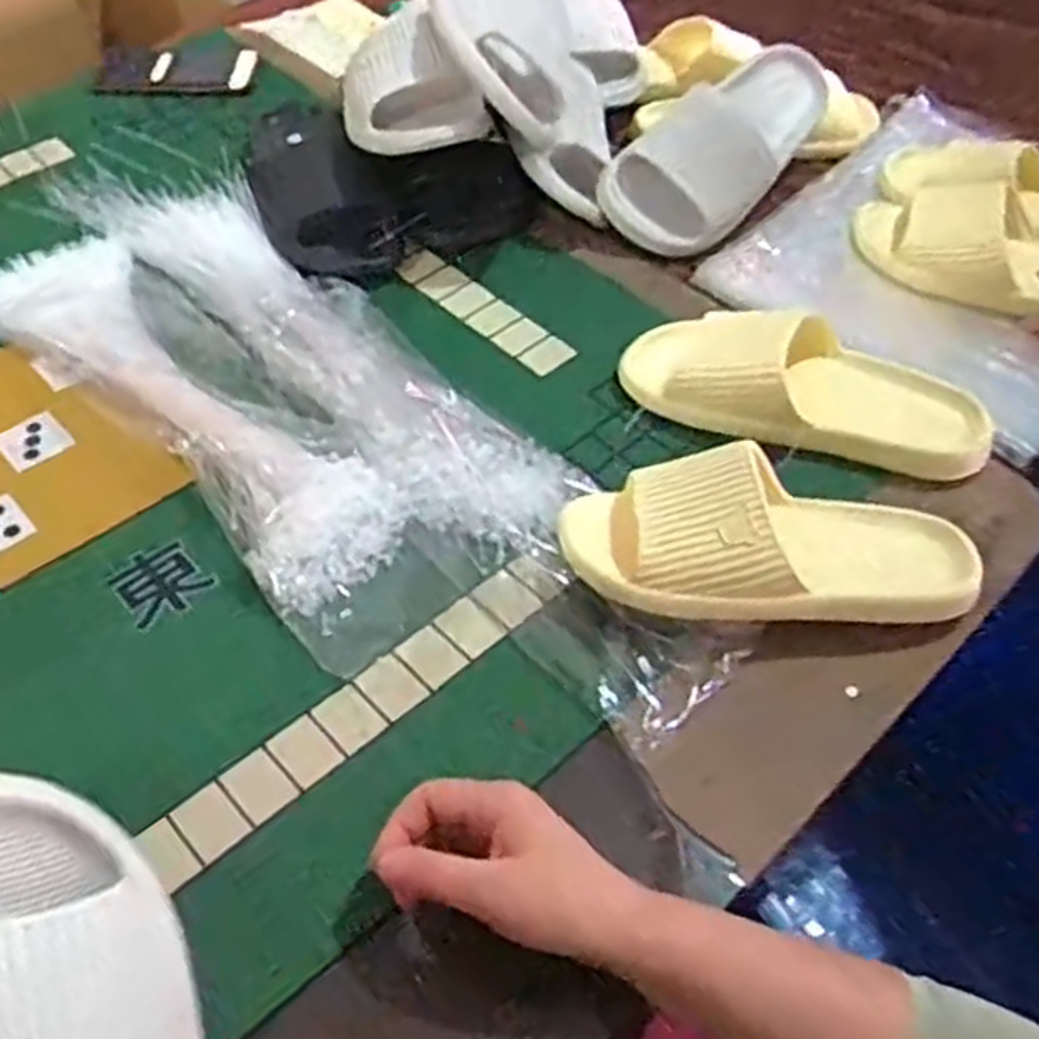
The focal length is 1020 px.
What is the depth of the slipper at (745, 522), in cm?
61.4
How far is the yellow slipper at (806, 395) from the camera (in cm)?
71.7
